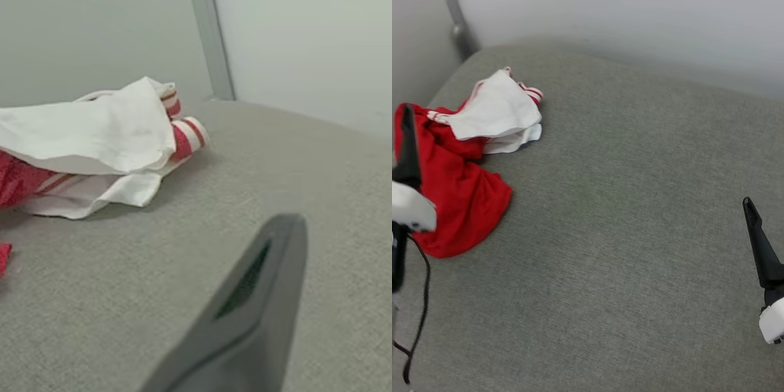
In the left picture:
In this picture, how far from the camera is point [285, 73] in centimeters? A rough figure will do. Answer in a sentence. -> In camera coordinates, point [285, 73] has a depth of 84 centimetres.
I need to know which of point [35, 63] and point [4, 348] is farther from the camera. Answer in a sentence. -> Checking point [35, 63] against point [4, 348], the farther from the camera turns out to be point [35, 63].
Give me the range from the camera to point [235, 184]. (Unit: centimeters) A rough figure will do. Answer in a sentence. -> From where the picture was taken, point [235, 184] is about 48 centimetres away.
